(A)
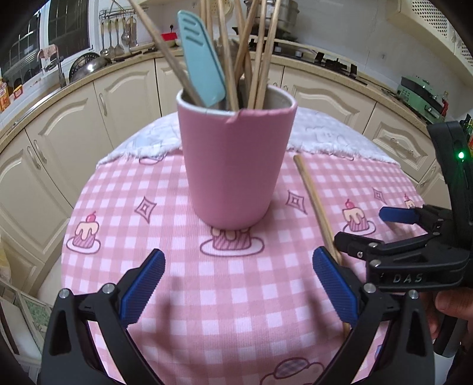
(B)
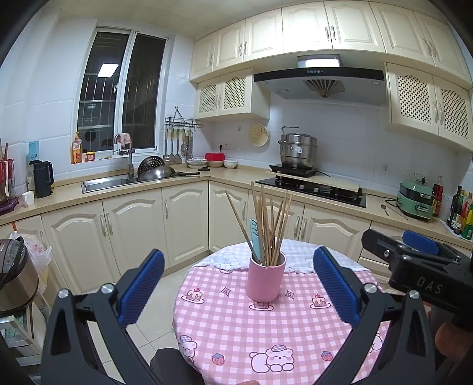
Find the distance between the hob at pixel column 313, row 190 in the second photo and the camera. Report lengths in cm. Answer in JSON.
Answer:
{"value_cm": 108.6}
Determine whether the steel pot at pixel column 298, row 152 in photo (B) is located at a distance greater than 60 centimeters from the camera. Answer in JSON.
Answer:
{"value": true}
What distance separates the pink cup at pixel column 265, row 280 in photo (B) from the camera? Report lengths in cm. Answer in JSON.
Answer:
{"value_cm": 35.8}
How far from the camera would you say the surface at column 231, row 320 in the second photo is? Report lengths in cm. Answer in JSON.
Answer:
{"value_cm": 32.3}
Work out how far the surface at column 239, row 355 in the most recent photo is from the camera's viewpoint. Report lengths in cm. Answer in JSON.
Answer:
{"value_cm": 23.9}
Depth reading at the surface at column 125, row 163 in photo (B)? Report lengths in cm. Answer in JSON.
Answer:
{"value_cm": 141.3}
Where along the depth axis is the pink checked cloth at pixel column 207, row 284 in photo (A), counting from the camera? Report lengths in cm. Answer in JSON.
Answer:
{"value_cm": 13.2}
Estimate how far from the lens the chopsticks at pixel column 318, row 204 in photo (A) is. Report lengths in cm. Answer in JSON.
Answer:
{"value_cm": 18.8}
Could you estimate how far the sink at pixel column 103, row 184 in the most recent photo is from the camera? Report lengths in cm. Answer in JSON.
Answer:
{"value_cm": 108.5}
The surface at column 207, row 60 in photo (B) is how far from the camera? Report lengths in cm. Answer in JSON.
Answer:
{"value_cm": 144.9}
